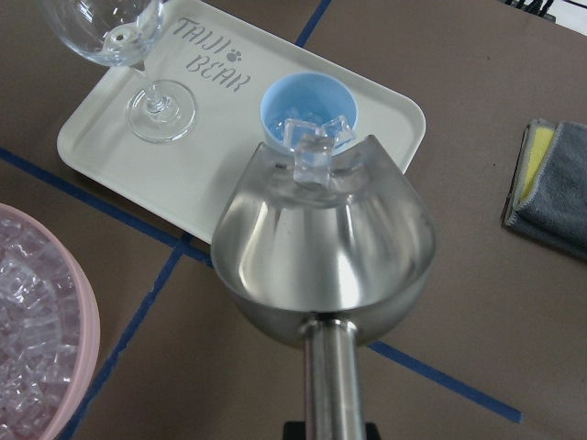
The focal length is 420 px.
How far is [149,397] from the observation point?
348 millimetres

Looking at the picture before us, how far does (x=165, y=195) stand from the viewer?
1.314 ft

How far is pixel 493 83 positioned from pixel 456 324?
0.833 ft

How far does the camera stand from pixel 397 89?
438mm

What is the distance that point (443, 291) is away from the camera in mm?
376

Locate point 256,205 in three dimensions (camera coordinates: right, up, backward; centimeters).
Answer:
(-1.8, 0.6, -19.8)

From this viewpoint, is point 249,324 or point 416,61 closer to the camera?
point 249,324

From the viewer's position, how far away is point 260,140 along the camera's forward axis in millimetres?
419

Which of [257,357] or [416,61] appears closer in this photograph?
[257,357]

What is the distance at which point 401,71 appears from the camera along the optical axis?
44.6 cm

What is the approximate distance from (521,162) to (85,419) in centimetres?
44.8

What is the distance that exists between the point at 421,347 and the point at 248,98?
290 mm

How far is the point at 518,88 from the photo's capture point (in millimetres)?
440

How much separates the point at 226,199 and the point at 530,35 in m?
0.38

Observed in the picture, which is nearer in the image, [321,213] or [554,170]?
[321,213]

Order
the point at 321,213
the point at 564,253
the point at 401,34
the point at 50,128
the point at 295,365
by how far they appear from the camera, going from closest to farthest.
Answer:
the point at 321,213, the point at 295,365, the point at 564,253, the point at 50,128, the point at 401,34

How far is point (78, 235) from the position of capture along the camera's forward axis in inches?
15.33

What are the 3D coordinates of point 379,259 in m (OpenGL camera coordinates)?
(0.035, -0.017, -0.173)

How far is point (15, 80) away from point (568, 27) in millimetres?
609

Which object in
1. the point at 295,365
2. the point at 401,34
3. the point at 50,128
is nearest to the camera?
the point at 295,365

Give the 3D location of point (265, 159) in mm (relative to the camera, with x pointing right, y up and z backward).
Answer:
(-17, 35, -251)

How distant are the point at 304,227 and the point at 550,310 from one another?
0.970ft

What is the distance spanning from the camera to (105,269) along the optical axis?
38.0 centimetres
